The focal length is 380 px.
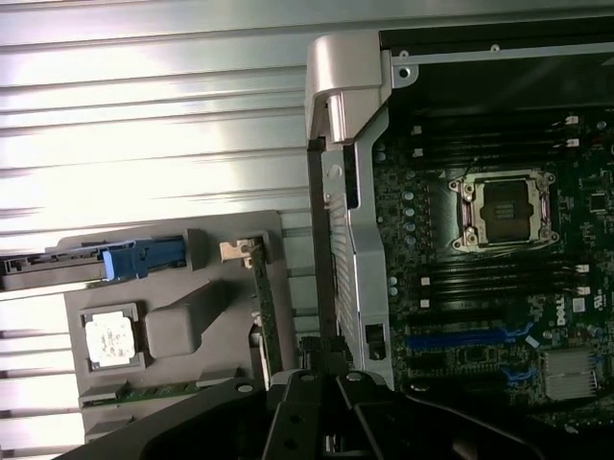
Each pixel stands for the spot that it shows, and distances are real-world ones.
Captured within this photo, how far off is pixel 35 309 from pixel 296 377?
37.4 centimetres

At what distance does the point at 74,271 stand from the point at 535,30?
0.292 metres

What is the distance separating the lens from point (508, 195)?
0.351m

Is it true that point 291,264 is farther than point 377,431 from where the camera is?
Yes

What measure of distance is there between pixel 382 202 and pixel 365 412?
0.922 feet

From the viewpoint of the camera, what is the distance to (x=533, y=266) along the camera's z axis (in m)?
0.354

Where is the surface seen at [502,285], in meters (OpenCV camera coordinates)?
(0.185, 0.048, 0.354)

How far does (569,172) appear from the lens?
355mm

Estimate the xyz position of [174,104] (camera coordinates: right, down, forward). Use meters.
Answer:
(-0.129, -0.127, 0.368)

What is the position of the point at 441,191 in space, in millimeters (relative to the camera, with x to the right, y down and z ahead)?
(127, -41, 353)

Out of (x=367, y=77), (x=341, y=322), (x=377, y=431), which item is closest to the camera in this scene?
(x=377, y=431)

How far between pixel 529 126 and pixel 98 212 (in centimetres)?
42.1

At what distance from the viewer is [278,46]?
36.7 centimetres

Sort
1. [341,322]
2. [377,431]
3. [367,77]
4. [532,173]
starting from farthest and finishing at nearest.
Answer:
[532,173] → [341,322] → [367,77] → [377,431]

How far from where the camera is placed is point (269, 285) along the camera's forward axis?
0.336 m

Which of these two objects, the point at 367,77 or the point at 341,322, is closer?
the point at 367,77

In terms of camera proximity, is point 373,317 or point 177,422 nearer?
point 177,422

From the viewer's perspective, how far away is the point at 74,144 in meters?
0.368

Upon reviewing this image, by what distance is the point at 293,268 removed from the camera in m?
0.373

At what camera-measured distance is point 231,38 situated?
36.6 centimetres

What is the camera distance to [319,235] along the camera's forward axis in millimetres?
355

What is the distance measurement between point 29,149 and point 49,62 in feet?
0.288

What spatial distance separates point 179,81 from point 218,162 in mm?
88
